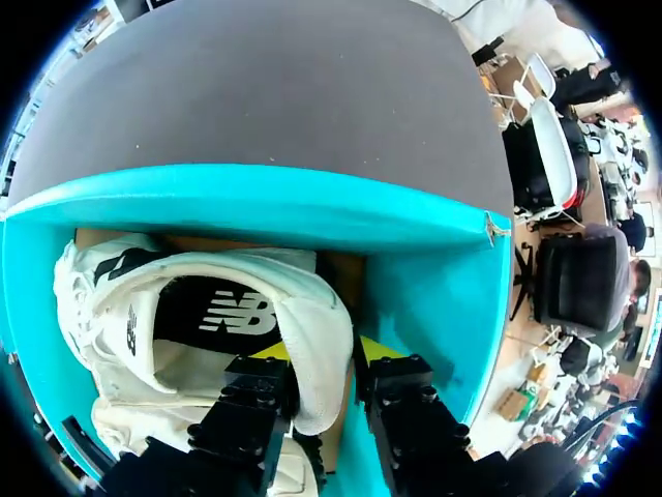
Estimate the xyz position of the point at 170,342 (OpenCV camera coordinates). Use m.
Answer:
(-0.111, 0.062, 0.114)

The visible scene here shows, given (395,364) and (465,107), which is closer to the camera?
(395,364)

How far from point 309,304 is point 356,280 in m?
0.106

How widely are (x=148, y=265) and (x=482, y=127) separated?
391 mm

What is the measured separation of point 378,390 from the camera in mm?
67

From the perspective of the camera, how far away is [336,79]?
0.189 metres

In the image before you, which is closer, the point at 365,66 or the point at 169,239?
the point at 169,239

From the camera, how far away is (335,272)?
0.593ft

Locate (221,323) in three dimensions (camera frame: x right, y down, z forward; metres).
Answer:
(-0.070, 0.045, 0.126)

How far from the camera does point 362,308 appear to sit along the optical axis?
0.178 m

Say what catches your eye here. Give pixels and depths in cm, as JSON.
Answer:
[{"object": "white shoe", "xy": [208, 301], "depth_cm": 12.4}]

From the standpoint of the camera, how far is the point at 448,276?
0.078 meters

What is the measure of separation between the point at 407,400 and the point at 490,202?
26.8cm

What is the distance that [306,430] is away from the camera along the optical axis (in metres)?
0.074

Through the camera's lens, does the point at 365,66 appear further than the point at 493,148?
No

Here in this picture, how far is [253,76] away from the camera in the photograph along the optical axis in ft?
0.573

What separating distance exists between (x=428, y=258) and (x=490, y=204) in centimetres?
21.6

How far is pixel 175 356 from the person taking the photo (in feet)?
0.361
